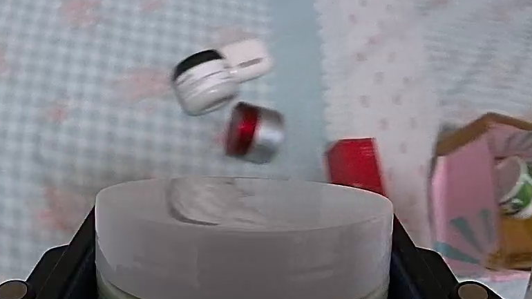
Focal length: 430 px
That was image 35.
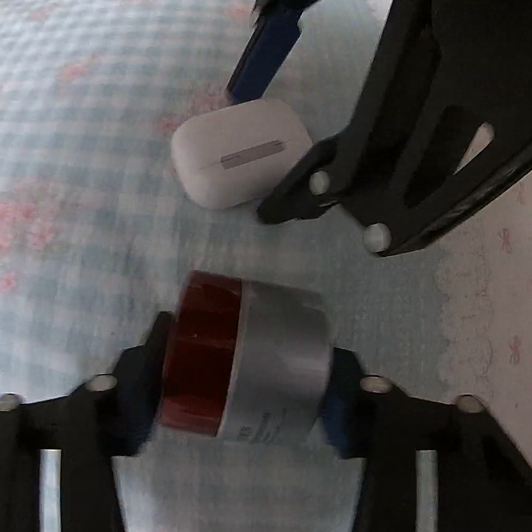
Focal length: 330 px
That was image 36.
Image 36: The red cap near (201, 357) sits 8cm from the camera.
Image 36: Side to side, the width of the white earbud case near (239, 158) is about 5cm.
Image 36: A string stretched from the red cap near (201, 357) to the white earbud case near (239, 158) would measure 7cm.
